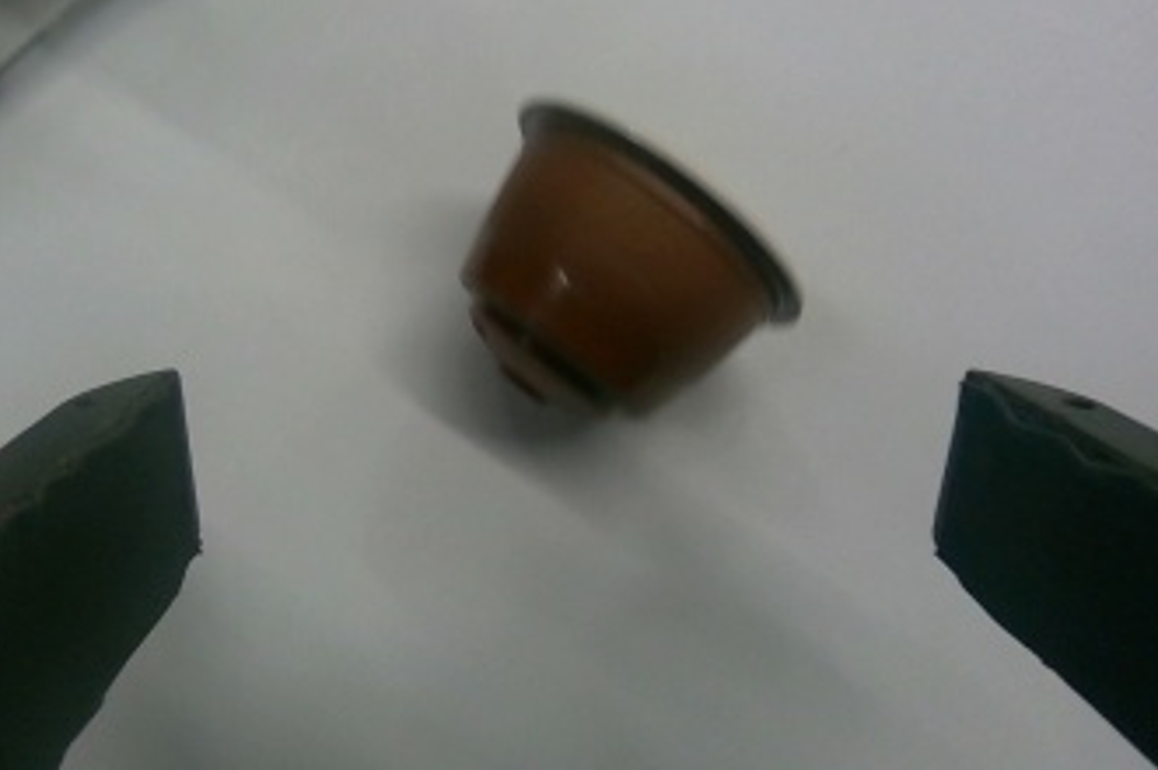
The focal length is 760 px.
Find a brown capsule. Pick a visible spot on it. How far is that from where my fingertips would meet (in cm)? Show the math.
Where the fingertips would meet: pixel (555, 408), depth ≈ 11.2 cm
Brown capsule: pixel (624, 278), depth ≈ 9.9 cm
Forward = object depth - fingertip depth = 9.9 - 11.2 = -1.3 cm
Right of the fingertips ≈ 0.8 cm
Down from the fingertips ≈ -1.8 cm
Straight-line distance = √(forward² + right² + down²) = √((-1.3)² + 0.8² + (-1.8)²) = 2.4 cm
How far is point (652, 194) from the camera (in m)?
0.097
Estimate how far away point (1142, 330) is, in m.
0.152
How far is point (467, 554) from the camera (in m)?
0.126
